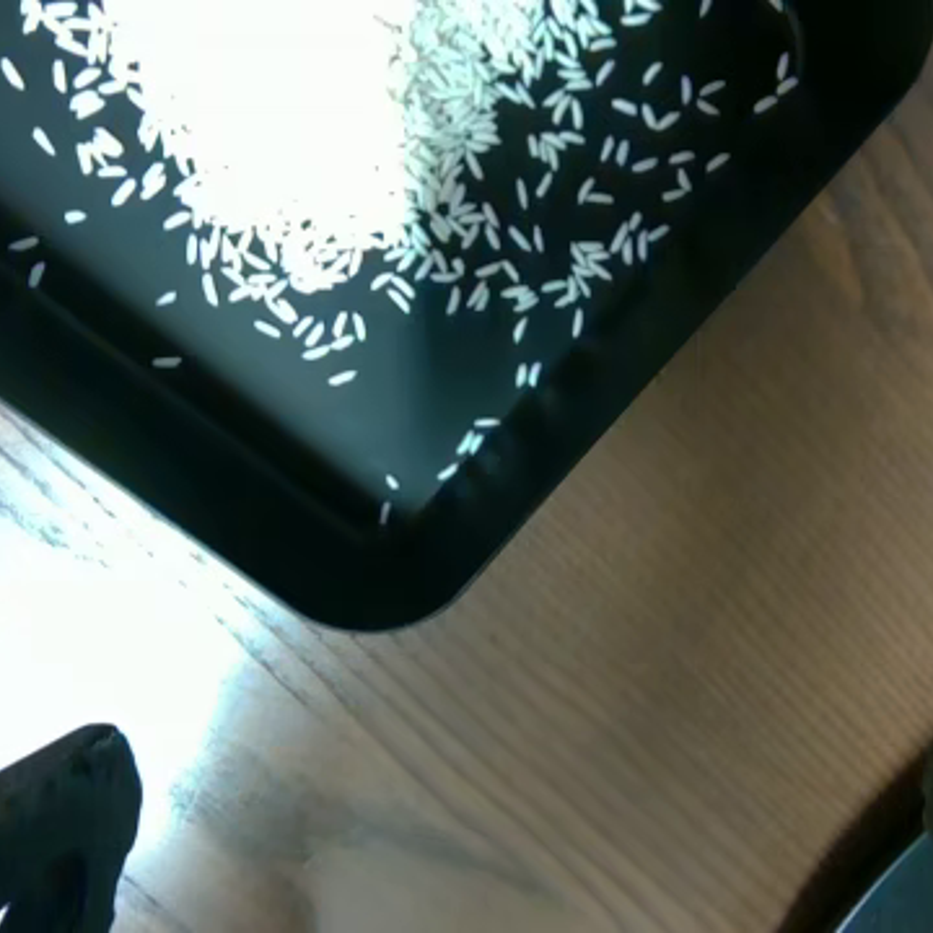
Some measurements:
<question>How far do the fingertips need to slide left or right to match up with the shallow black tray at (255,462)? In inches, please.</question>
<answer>2.6 inches left</answer>
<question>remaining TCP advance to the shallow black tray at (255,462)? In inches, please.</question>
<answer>around 4.4 inches</answer>
